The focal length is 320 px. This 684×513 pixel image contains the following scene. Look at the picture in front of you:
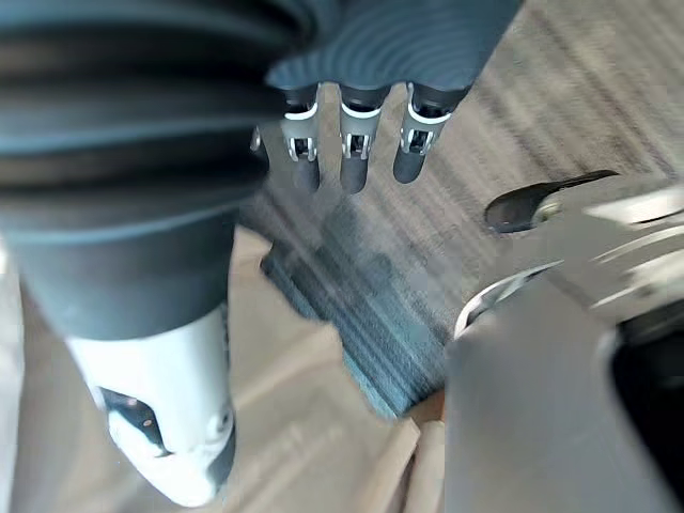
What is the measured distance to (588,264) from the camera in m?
0.130

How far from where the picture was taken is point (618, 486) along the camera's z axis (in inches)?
2.96

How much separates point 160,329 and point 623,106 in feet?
2.122

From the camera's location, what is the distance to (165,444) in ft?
0.244

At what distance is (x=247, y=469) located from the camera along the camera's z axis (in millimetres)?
300

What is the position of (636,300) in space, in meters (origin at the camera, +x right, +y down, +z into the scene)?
(0.102, 0.011, 0.108)

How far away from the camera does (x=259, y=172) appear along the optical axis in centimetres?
6.2

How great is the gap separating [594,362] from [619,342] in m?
0.015

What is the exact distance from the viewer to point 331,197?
635mm

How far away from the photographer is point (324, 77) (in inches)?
3.02

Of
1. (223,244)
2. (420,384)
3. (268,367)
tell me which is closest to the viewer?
(223,244)

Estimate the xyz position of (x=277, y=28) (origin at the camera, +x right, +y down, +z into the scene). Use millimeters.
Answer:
(-9, -39, 52)

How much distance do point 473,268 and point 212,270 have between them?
58.1 centimetres

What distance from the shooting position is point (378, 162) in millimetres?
591

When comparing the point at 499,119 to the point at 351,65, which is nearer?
the point at 351,65

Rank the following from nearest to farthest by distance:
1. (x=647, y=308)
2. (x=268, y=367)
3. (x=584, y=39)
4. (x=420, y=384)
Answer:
(x=647, y=308)
(x=268, y=367)
(x=584, y=39)
(x=420, y=384)

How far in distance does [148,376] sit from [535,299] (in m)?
0.139

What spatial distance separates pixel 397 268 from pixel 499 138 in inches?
10.81

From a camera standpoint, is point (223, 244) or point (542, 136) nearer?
point (223, 244)

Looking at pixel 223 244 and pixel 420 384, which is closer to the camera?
pixel 223 244

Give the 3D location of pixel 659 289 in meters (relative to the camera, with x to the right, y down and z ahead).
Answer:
(0.111, 0.007, 0.108)

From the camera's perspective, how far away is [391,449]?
39.4 centimetres

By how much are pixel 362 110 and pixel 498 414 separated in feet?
0.406
